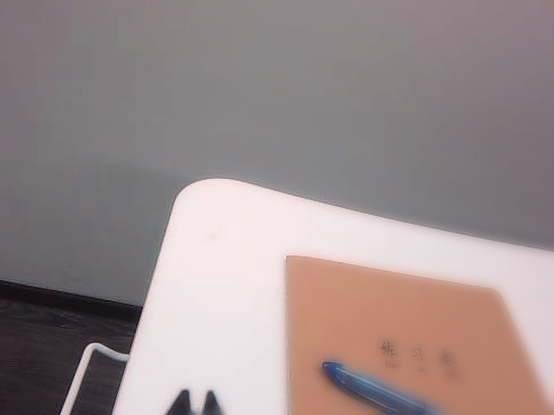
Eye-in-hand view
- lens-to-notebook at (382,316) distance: 38.0 cm
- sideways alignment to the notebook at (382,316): 10.9 cm to the right
